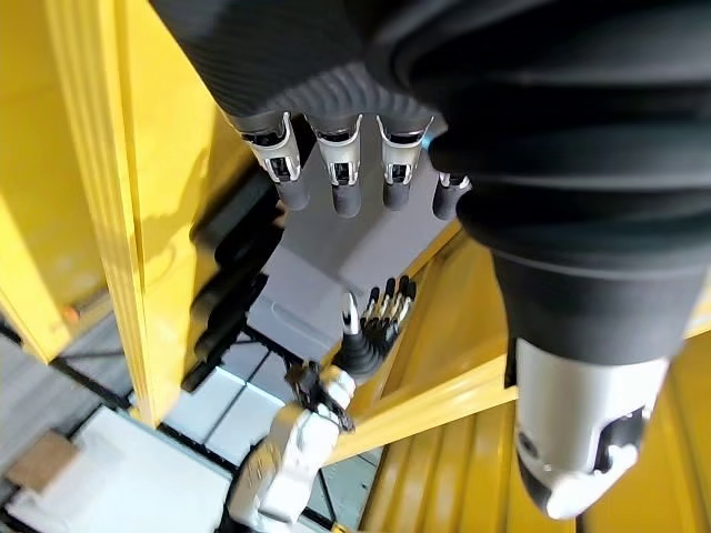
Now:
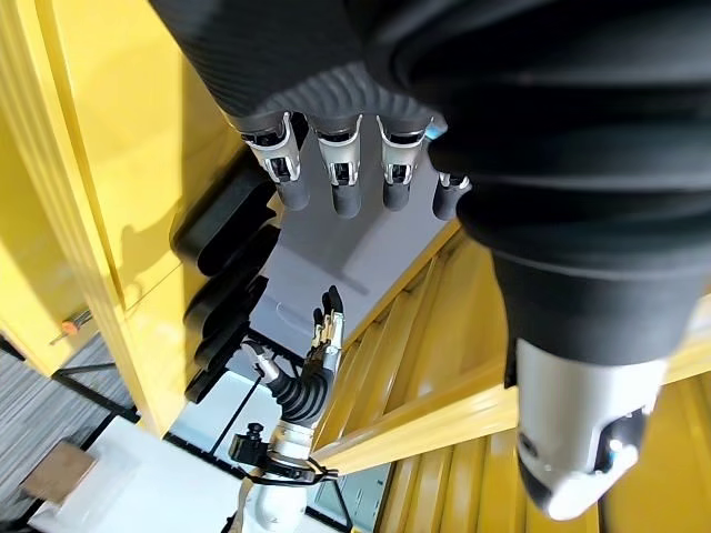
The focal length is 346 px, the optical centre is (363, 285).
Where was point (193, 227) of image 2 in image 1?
[213, 220]
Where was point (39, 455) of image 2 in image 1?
[25, 443]
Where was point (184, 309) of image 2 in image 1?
[192, 299]
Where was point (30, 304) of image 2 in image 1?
[36, 289]
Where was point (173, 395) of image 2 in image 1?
[171, 384]
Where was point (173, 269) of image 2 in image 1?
[189, 258]
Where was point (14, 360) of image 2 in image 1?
[14, 345]
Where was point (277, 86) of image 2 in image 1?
on the gripper
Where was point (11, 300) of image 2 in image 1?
[18, 283]
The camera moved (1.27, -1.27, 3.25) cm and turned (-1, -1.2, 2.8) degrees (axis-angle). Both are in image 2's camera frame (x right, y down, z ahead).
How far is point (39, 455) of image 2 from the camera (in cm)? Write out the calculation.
Same point in image 1: (25, 443)
Lens distortion: small
Without the rotation = (25, 443) rotated by (1, 1.2, -2.8) degrees = (49, 448)
Shift in x = 49 - 39 = 10 px
Pixels from centre = 49 - 363 = -314 px
Depth = (focal length * move right - pixels from centre * move ahead) / shift = (346 * 1.27 - (-314) * 3.25) / 10 = (439.42 - (-1020.5)) / 10 = 1459.92 / 10 = 146.0 cm
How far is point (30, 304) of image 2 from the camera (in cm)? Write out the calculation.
Same point in image 1: (36, 289)
Lens distortion: small
Without the rotation = (36, 289) rotated by (1, 1.2, -2.8) degrees = (50, 298)
Shift in x = 50 - 30 = 20 px
Pixels from centre = 50 - 363 = -313 px
Depth = (focal length * move right - pixels from centre * move ahead) / shift = (346 * 1.27 - (-313) * 3.25) / 20 = (439.42 - (-1017.25)) / 20 = 1456.67 / 20 = 72.8 cm
